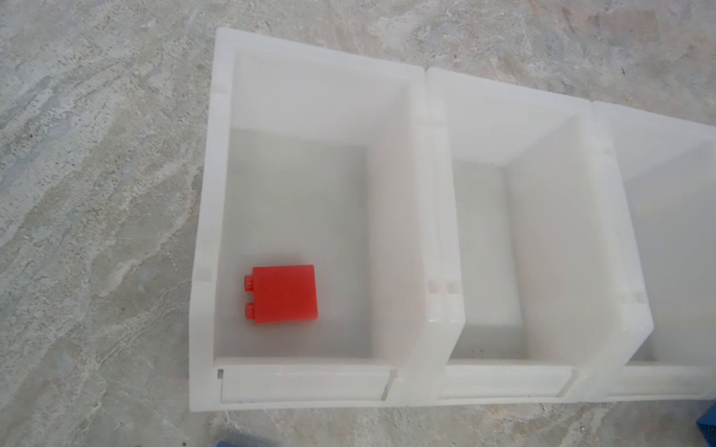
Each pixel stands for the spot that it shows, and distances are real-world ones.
Operator: Calculate the distance from pixel (198,186) to pixel (666,403). No need to be exact.
Robot: 381 mm
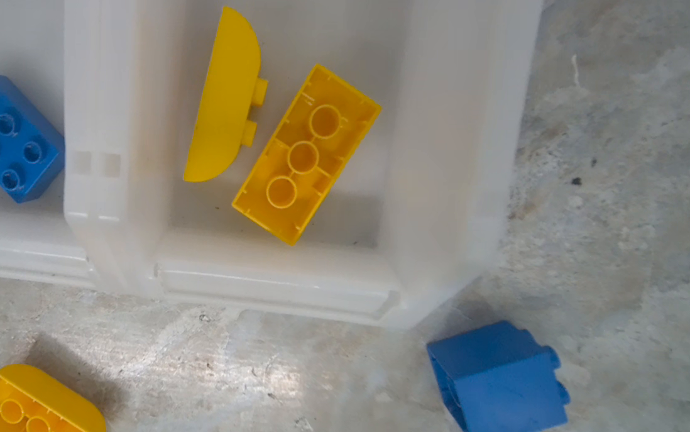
Operator: Calculate the distance from pixel (113,6) to pixel (393,149). No need to be exact.
Robot: 133 mm
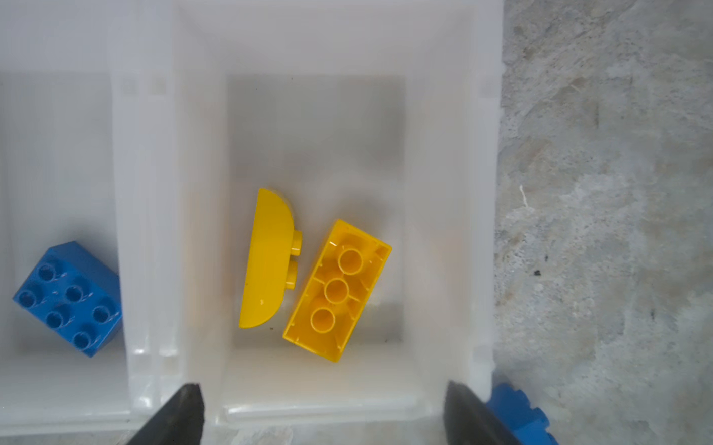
Operator: Calculate the distance from pixel (68,78) to pixel (66,373). No need to be exact.
Robot: 144 mm
